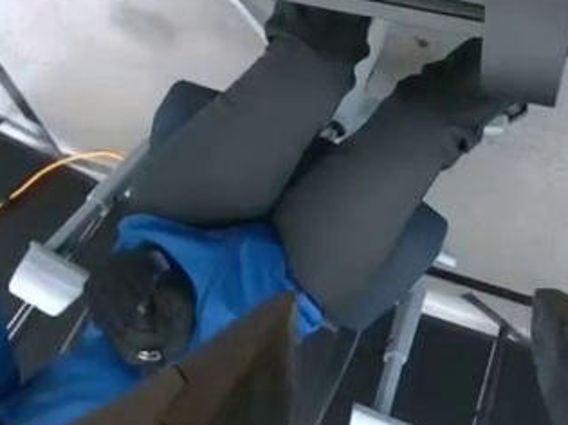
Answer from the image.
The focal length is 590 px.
1. Find the distance between point column 128, row 132 and the camera.
Options: 12.1 feet | 5.9 feet | 17.2 feet | 8.5 feet
5.9 feet
2. Give the depth of point column 485, row 22 relative to the camera.
Options: 0.4 feet | 0.8 feet | 0.5 feet
0.5 feet
3. Estimate the distance that separates point column 505, row 368 and point column 150, row 18.
Options: 2.9 feet | 1.1 feet | 1.8 feet | 4.7 feet
4.7 feet
4. Can you estimate how far point column 128, row 132 is from point column 448, row 9?
Options: 3.3 feet | 16.2 feet | 9.6 feet | 5.7 feet
5.7 feet
5. Can you tell if point column 505, row 368 is more than 11 feet away from the camera?
Options: Yes | No
No
6. Give the depth of point column 150, row 18 relative to the camera.
Options: 4.3 feet | 1.4 feet | 7.4 feet | 2.4 feet
4.3 feet
7. Pick the farther one: point column 448, row 9 or point column 485, row 362.
Options: point column 485, row 362 | point column 448, row 9
point column 485, row 362
